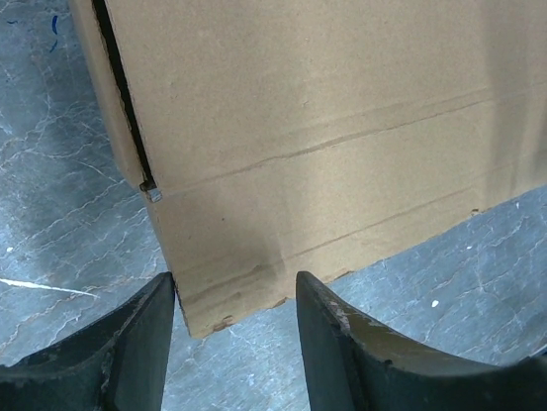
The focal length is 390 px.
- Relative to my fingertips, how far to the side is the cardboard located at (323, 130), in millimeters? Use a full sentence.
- The arm's lateral step to align the jaws with the cardboard located at (323, 130) is 34 mm right.
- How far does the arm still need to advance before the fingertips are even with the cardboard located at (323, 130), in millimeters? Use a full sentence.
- For the fingertips to be even with the cardboard located at (323, 130), the arm must advance 35 mm.
